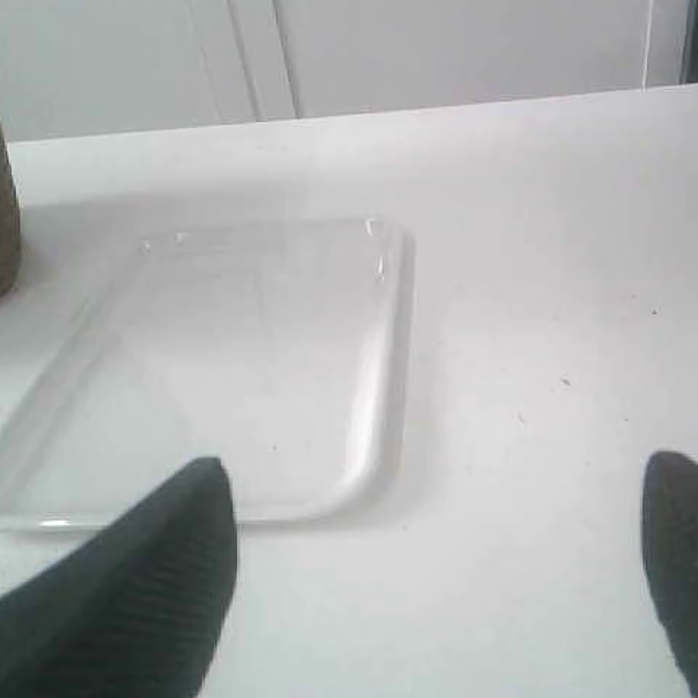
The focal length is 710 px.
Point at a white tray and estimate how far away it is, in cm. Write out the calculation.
Position in the image: (229, 365)
Endpoints: (37, 378), (404, 370)
Size in pixels = √((404 − 37)² + (378 − 370)²) = 367 px
Real size ≈ 20.2 cm
Depth = focal length × real size ÷ size in pixels = 710 × 20.2 ÷ 367 = 39.1 cm
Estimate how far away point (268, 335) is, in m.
0.416
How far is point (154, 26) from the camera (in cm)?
81.0
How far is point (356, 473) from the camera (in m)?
0.326
